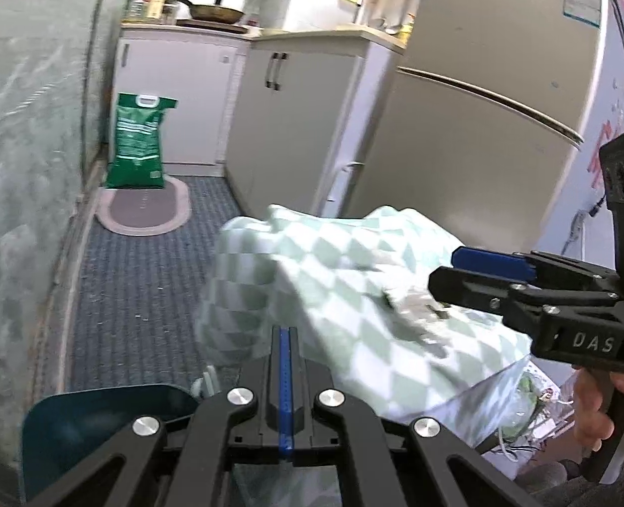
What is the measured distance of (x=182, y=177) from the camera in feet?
4.47

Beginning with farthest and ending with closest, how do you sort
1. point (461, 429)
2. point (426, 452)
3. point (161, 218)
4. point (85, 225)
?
1. point (161, 218)
2. point (85, 225)
3. point (461, 429)
4. point (426, 452)

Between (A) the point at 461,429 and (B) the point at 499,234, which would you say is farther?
(B) the point at 499,234

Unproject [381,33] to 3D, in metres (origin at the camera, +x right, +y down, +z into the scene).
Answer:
(0.174, -0.508, 0.570)

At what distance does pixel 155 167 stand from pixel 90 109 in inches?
15.80

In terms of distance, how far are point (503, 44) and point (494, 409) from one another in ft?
1.67

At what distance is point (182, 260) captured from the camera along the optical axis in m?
0.89

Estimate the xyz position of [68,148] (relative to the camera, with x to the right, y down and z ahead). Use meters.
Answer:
(-0.610, -0.272, 0.567)

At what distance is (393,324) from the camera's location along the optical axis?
0.24m

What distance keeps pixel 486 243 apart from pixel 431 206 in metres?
0.13

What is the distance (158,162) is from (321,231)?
3.785 ft

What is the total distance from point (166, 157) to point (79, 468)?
148.6 centimetres

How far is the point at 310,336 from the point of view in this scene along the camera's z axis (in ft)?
0.68

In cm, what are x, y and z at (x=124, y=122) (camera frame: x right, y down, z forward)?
(-76.7, -55.5, 103.0)

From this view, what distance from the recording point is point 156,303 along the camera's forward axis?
721 mm

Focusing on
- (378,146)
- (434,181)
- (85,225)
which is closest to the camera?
(434,181)

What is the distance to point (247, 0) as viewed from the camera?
1318 millimetres

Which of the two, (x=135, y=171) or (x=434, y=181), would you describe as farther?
(x=135, y=171)

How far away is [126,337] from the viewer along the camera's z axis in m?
0.61

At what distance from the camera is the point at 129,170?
1.10 meters

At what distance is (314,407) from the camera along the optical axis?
0.253 ft

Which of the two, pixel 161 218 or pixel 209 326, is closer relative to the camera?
pixel 209 326

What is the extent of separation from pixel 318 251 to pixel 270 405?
8.20 inches
